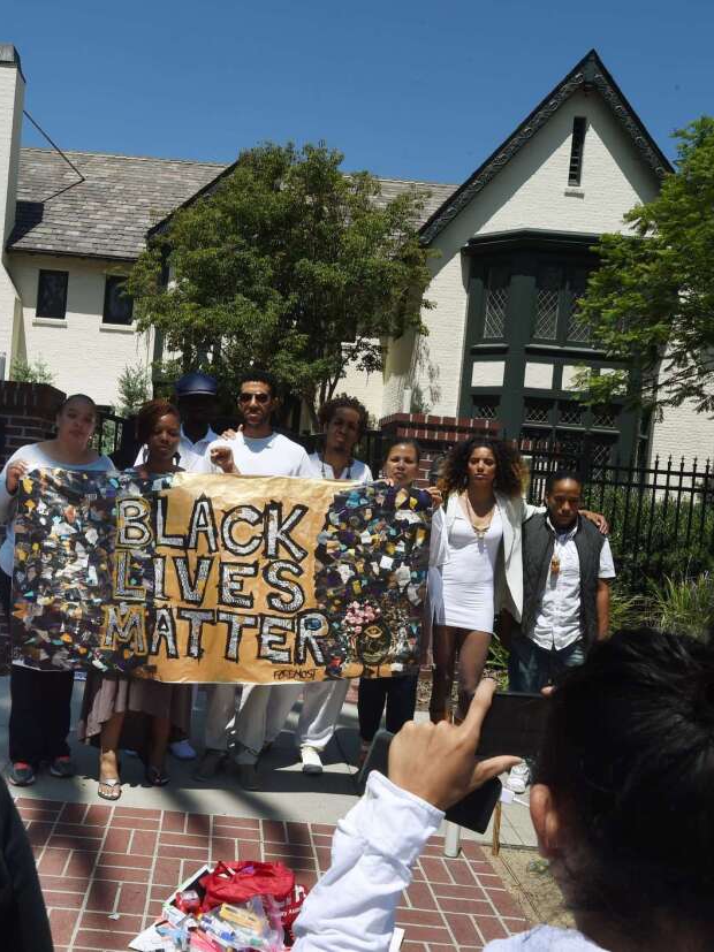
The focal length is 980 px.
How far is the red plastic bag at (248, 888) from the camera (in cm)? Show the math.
Endpoints: (200, 878), (302, 902)
True size: about 36.5 cm
Size in pixels = sqrt((302 - 200)^2 + (902 - 878)^2) = 105 px
Distance from the camera = focal length * true size / size in pixels = 980 * 36.5 / 105 = 340.7 cm
